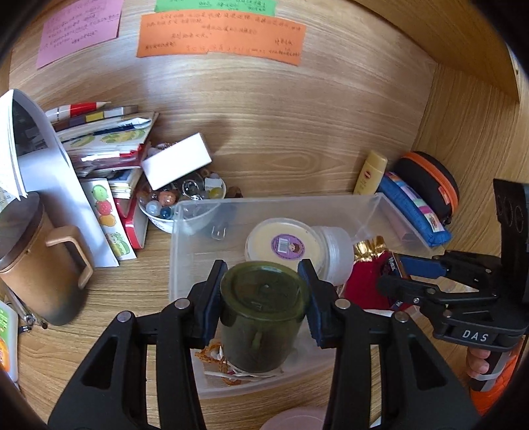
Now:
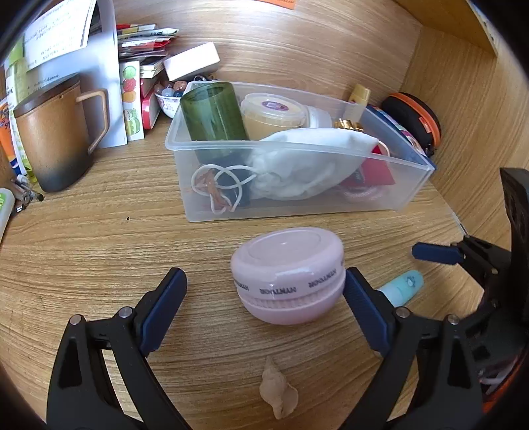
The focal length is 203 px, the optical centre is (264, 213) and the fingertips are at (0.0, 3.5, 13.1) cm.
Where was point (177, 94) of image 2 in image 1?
[164, 212]
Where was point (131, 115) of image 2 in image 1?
[115, 238]
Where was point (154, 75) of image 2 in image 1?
[131, 192]
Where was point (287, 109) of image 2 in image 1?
[303, 250]
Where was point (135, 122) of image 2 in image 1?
[122, 245]
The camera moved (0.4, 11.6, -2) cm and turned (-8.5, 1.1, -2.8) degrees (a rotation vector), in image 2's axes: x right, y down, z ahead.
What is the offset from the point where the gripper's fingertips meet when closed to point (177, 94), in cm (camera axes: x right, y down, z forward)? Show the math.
Match in image 1: (164, 212)
Lens distortion: too large to triangulate
Depth ≈ 20.6 cm
Right of the camera ≈ -11.0 cm
Down from the camera ≈ -15.1 cm
From the fingertips = (right, down, depth) - fingertips = (-11.0, -15.1, 20.6) - (0.0, 3.5, 13.1) = (-11.0, -18.6, 7.5) cm
Would closing now pinch that exact spot? no
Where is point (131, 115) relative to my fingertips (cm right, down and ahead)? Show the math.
Match in image 1: (115, 238)
Lens distortion: too large to triangulate
Depth ≈ 19.1 cm
Right of the camera ≈ -16.6 cm
Down from the camera ≈ -12.3 cm
From the fingertips = (right, down, depth) - fingertips = (-16.6, -12.3, 19.1) - (0.0, 3.5, 13.1) = (-16.6, -15.8, 6.0) cm
Would closing now pinch that exact spot? no
